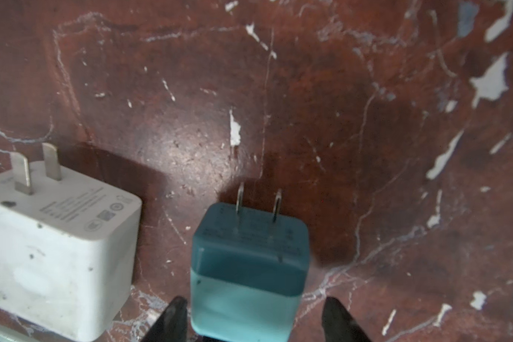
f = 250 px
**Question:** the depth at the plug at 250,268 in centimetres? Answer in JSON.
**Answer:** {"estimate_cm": 8.3}

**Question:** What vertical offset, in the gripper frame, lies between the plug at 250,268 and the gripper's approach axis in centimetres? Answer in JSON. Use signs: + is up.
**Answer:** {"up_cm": 2.1}

